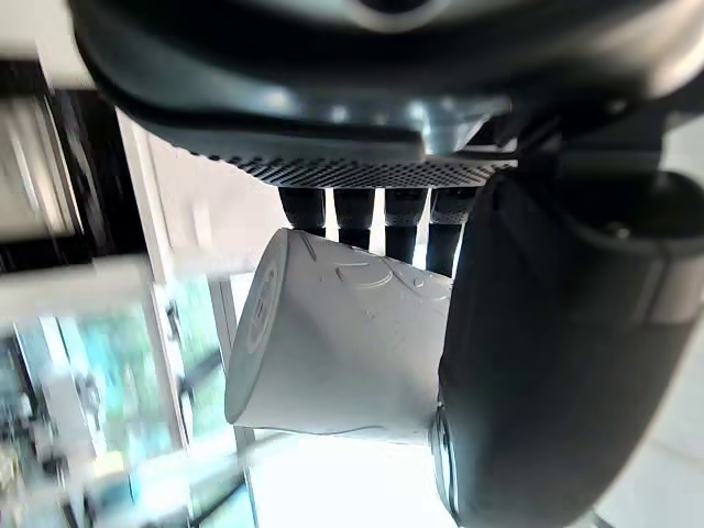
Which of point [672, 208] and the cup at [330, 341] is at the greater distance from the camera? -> The cup at [330, 341]
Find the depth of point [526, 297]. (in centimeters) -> About 4.8 centimeters
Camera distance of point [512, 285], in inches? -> About 1.9 inches
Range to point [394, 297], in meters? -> About 0.098 meters
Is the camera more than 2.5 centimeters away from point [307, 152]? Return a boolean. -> True
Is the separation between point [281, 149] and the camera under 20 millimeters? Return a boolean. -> False
